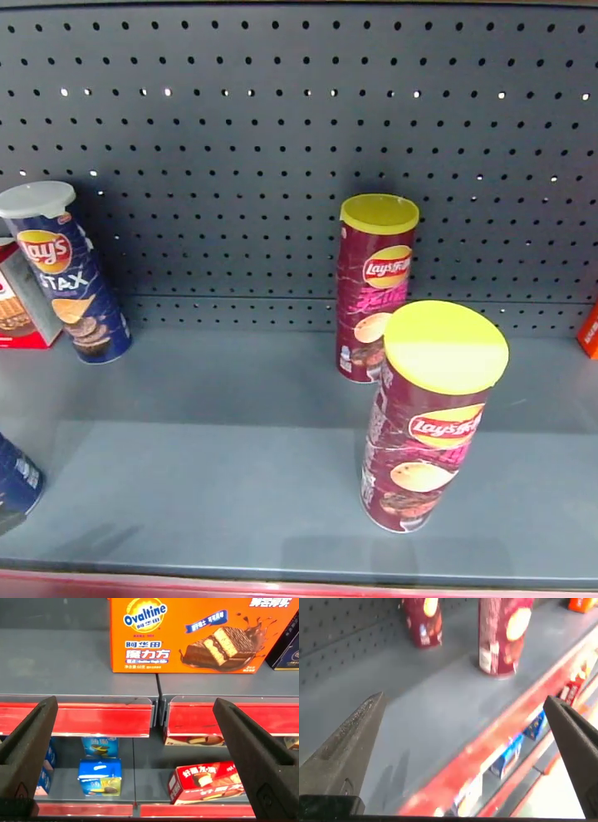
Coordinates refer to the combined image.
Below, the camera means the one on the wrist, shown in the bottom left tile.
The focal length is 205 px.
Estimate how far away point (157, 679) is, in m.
0.251
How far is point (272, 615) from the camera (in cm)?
19.8
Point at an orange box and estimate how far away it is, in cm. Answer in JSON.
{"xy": [192, 635], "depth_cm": 21.4}
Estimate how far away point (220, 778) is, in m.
0.481
